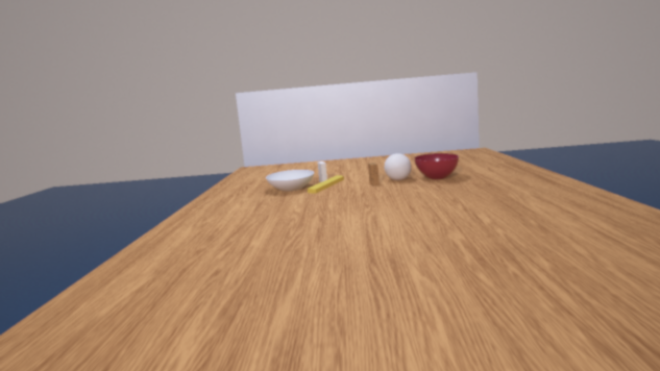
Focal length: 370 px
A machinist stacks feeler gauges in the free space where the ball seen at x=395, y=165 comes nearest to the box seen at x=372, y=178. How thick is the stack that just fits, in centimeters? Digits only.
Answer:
2.6
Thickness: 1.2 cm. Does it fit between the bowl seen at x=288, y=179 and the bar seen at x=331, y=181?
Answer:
Yes
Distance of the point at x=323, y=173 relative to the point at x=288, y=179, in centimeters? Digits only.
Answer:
10.5
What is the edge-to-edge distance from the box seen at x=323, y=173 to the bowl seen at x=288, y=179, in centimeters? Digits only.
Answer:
2.2
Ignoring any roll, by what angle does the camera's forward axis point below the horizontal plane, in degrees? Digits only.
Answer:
14
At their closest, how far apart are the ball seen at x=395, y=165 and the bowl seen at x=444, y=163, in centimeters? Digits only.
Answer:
1.0
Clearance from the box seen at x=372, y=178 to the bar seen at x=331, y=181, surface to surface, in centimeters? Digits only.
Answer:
9.3
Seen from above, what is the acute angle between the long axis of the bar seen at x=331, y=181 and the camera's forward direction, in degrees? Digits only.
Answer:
32
